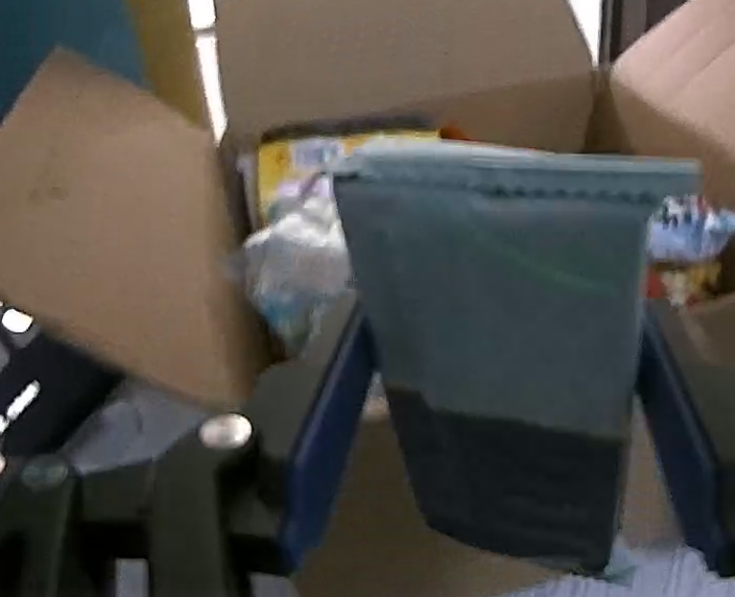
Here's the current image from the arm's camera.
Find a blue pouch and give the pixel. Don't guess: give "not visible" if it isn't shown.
[514, 336]

